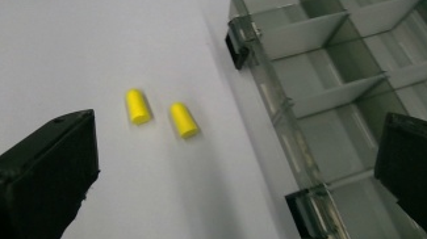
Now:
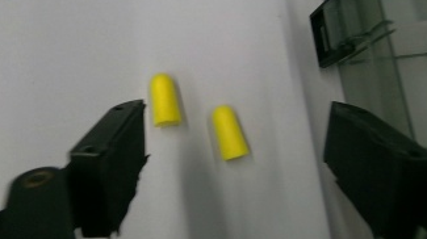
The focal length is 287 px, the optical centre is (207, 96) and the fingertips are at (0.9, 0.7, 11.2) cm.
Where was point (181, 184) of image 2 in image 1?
[155, 160]
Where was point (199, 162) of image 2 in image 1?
[165, 142]
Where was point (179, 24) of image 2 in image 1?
[141, 56]
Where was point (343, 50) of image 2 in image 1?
[242, 53]
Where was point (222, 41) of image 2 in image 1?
[171, 63]
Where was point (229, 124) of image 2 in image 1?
[181, 111]
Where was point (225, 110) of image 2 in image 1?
[178, 105]
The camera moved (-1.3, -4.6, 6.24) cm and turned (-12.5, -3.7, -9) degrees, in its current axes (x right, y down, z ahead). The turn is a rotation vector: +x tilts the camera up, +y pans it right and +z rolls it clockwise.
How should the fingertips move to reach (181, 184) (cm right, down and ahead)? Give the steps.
Match in image 1: (155, 160)
Lens distortion: small
With the camera's turn undone = (155, 160) rotated by (12.5, 3.7, 9) degrees = (171, 89)
Disparity in y = 89 - 184 = -95 px
Pixels from centre = 89 - 96 = -7 px
Depth = (focal length × move down - pixels from centre × move ahead) / disparity = (287 × (-4.6) - (-7) × 6.24) / (-95) = (-1320.2 - (-43.68)) / (-95) = -1276.52 / (-95) = 13.4 cm
Right of the camera = (x - centre x) × depth / focal length = (181 - 207) × 13.4 / 287 = -1.2 cm
Down from the camera = (y - centre y) × depth / focal length = (184 - 96) × 13.4 / 287 = 4.1 cm
Offset = (right, down, depth) - fingertips = (-1.2, 4.1, 13.4) - (0.9, 0.7, 11.2) = (-2.1, 3.4, 2.2) cm
If I closed now, would that point be between the fingertips? no
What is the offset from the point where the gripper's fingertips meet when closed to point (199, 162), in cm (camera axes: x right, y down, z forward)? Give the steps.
Match in image 1: (165, 142)
Lens distortion: small
With the camera's turn undone = (165, 142) rotated by (12.5, 3.7, 9) degrees = (182, 74)
Disparity in y = 74 - 162 = -88 px
Pixels from centre = 74 - 96 = -22 px
Depth = (focal length × move down - pixels from centre × move ahead) / disparity = (287 × (-4.6) - (-22) × 6.24) / (-88) = (-1320.2 - (-137.28)) / (-88) = -1182.92 / (-88) = 13.4 cm
Right of the camera = (x - centre x) × depth / focal length = (199 - 207) × 13.4 / 287 = -0.4 cm
Down from the camera = (y - centre y) × depth / focal length = (162 - 96) × 13.4 / 287 = 3.1 cm
Offset = (right, down, depth) - fingertips = (-0.4, 3.1, 13.4) - (0.9, 0.7, 11.2) = (-1.3, 2.4, 2.2) cm
If I closed now, would that point be between the fingertips? no
